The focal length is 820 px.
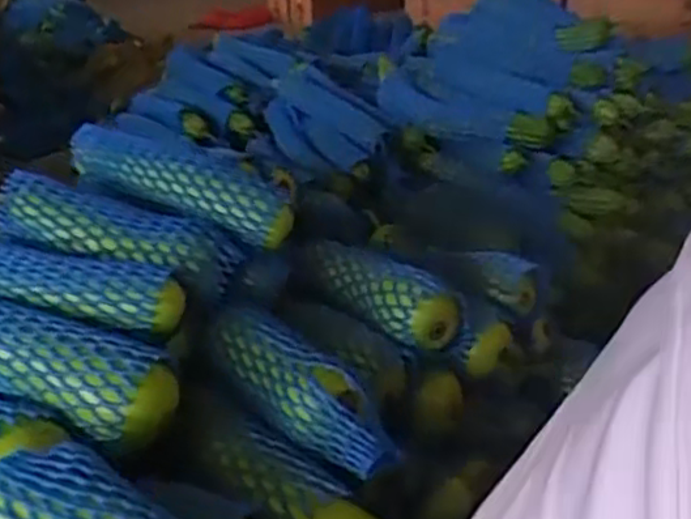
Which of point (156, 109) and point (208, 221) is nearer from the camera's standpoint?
point (208, 221)

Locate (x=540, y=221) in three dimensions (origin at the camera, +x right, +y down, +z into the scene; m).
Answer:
(0.300, -0.058, 1.261)

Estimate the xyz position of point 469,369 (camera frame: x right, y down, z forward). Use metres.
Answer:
(0.120, 0.106, 0.786)

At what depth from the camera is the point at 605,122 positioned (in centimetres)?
125.1

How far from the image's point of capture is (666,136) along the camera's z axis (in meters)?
1.328

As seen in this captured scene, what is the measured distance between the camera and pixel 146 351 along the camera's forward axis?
59.4 centimetres

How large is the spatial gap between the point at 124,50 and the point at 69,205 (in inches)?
86.97

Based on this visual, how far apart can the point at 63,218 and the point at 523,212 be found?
2.501 feet

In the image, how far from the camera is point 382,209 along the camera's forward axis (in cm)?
123.6

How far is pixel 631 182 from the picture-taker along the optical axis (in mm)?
1270

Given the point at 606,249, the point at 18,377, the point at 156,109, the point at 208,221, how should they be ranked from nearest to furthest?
the point at 18,377 → the point at 208,221 → the point at 606,249 → the point at 156,109

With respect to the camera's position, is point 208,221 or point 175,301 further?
point 208,221

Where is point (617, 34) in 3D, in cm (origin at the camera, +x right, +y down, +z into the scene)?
(48.2, -39.9, 145.7)

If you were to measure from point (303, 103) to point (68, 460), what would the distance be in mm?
931

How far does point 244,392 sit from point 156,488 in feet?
0.340

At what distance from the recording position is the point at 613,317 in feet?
3.903

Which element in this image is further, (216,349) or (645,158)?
(645,158)

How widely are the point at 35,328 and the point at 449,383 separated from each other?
35.9cm

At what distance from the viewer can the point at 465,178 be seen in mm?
1269

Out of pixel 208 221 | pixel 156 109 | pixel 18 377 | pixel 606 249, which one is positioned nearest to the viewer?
pixel 18 377

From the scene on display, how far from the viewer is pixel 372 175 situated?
1251 mm

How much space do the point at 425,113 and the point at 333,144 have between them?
0.151m

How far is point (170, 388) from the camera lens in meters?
0.591
